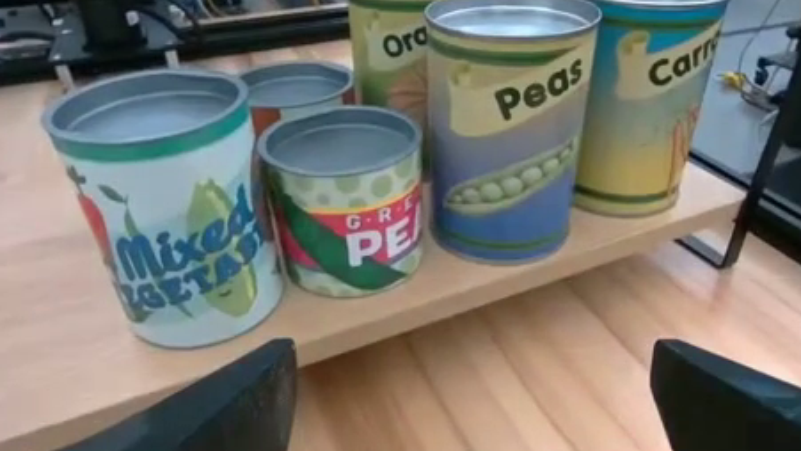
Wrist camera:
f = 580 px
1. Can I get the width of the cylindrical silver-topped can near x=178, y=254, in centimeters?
Measured across, the cylindrical silver-topped can near x=178, y=254 comes to 5.6 centimeters.
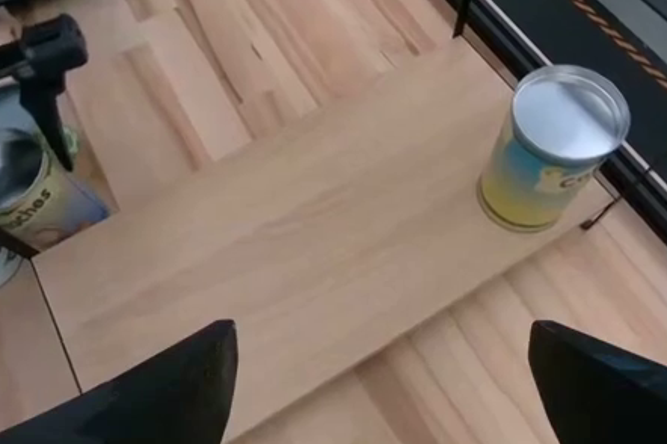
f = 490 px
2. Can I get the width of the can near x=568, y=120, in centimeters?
Measured across, the can near x=568, y=120 comes to 5.9 centimeters.
